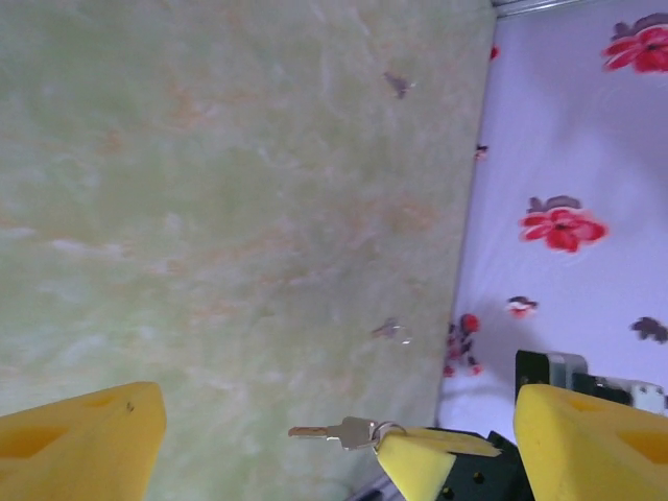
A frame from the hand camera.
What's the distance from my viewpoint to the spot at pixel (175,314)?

25.8 cm.

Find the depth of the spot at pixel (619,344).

57.5 cm.

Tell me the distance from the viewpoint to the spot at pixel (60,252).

20.1 cm.

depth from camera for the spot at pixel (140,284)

23.7 cm.

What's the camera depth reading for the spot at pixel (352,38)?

36.9 cm.

